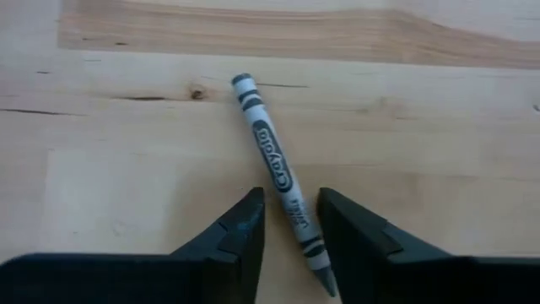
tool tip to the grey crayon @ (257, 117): 3.7 cm
